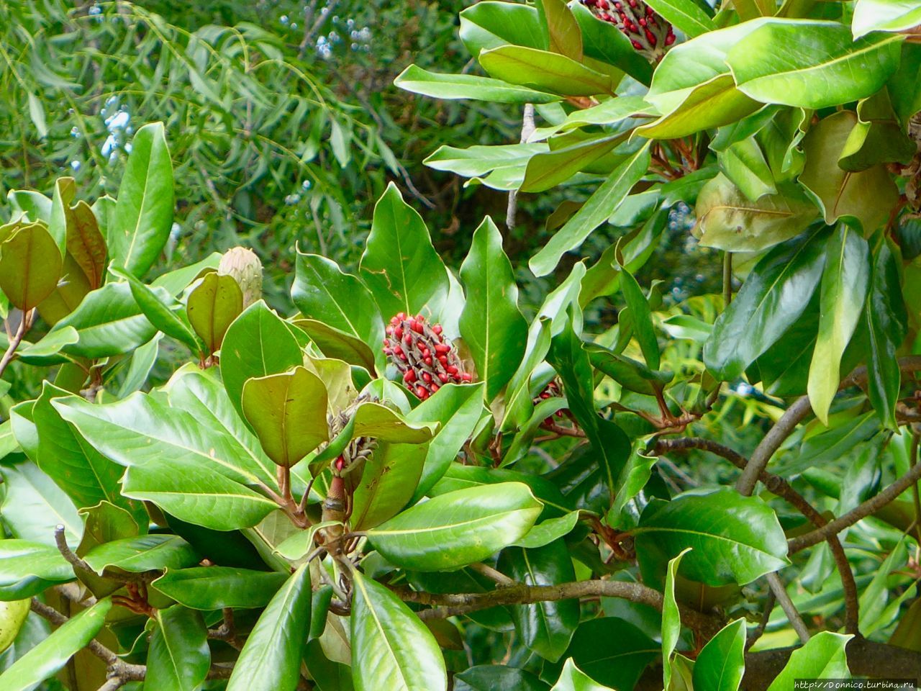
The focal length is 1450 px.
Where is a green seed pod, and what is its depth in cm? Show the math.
Pixel: (243, 272)
Edges: (231, 247), (257, 299)
Span in the image = √((257 - 231)² + (299 - 247)²) = 58 px
Physical span ≈ 5.3 cm
Distance from the camera = focal length × physical span / span in the image = 1450 × 5.3 / 58 = 132.5 cm
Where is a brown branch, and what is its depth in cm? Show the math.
Pixel: (553, 594)
Edges: (396, 592), (722, 622)
Span in the image = √((722 - 396)² + (622 - 592)²) = 327 px
Physical span ≈ 27.1 cm
Distance from the camera = focal length × physical span / span in the image = 1450 × 27.1 / 327 = 120.2 cm
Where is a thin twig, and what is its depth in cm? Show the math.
Pixel: (788, 606)
Edges: (769, 573), (806, 640)
Span in the image = √((806 - 769)² + (640 - 573)²) = 77 px
Physical span ≈ 7.3 cm
Distance from the camera = focal length × physical span / span in the image = 1450 × 7.3 / 77 = 137.5 cm
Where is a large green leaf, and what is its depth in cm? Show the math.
Pixel: (175, 460)
Edges: (59, 399), (273, 509)
Span in the image = √((273 - 59)² + (509 - 399)²) = 241 px
Physical span ≈ 18.3 cm
Distance from the camera = focal length × physical span / span in the image = 1450 × 18.3 / 241 = 110.1 cm
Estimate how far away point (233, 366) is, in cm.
110.2
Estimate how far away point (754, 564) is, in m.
1.148
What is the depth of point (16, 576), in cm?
110.8
